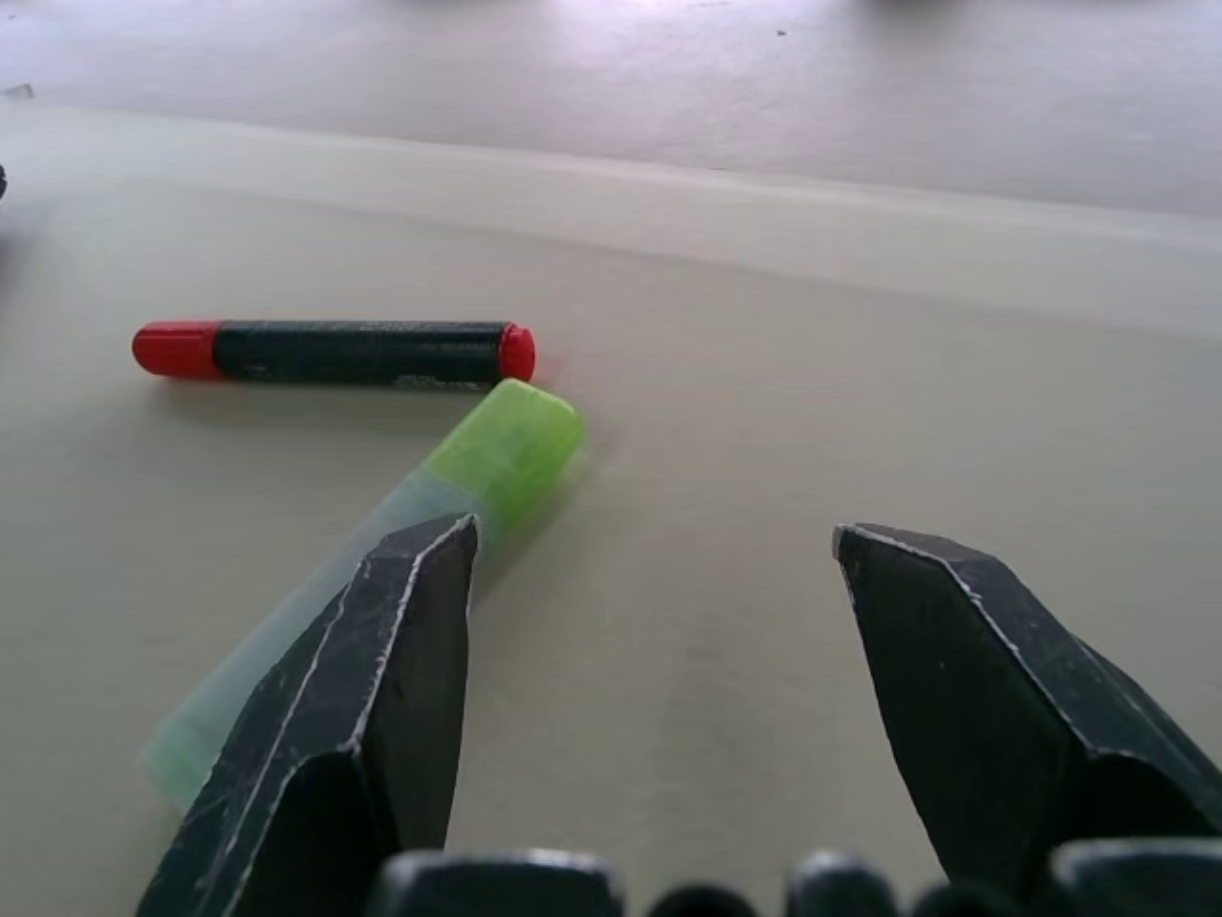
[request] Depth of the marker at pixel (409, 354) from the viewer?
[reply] 6.9 inches
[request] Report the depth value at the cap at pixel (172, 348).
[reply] 7.5 inches
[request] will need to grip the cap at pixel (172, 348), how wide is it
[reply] 0.6 inches
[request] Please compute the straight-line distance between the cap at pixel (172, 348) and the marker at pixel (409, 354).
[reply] 2.6 inches
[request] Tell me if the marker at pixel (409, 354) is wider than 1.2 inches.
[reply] No
